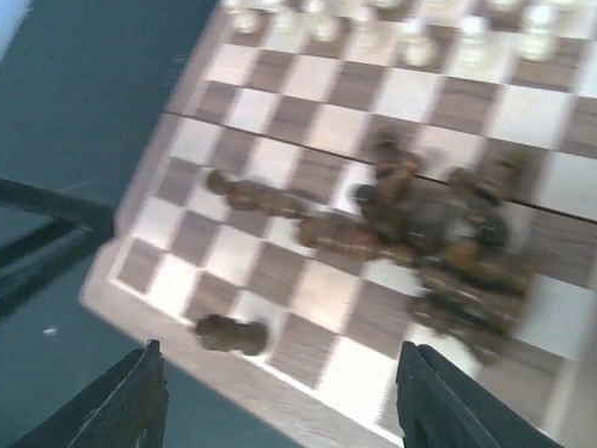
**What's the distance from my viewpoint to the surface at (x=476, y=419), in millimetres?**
approx. 64 millimetres

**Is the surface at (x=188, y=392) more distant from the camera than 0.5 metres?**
no

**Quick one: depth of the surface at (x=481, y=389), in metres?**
approx. 0.074 metres

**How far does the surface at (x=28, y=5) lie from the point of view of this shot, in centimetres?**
approx. 49.5 centimetres

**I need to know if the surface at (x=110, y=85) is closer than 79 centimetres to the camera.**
yes

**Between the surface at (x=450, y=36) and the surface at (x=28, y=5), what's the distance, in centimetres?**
approx. 47.5 centimetres

